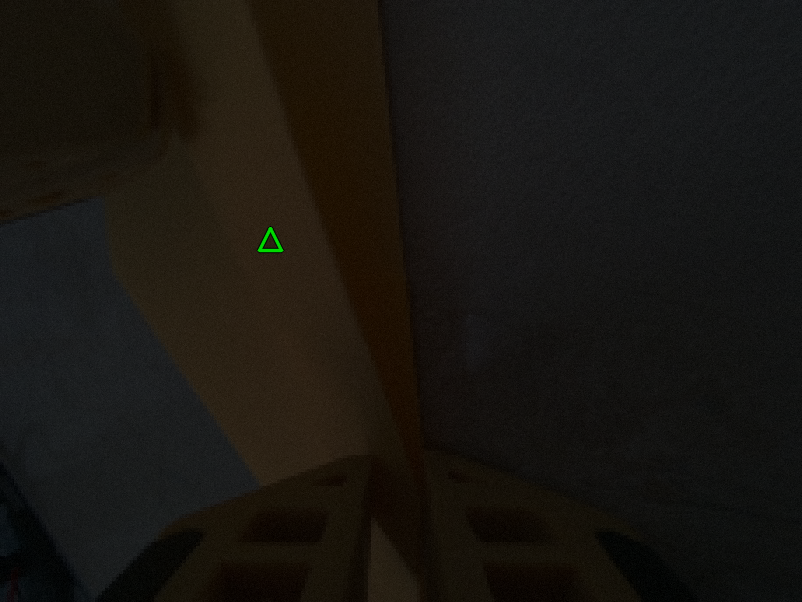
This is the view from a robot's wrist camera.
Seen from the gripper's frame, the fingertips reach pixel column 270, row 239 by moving 1.0 inches left, 1.6 inches up and 0.8 inches forward.
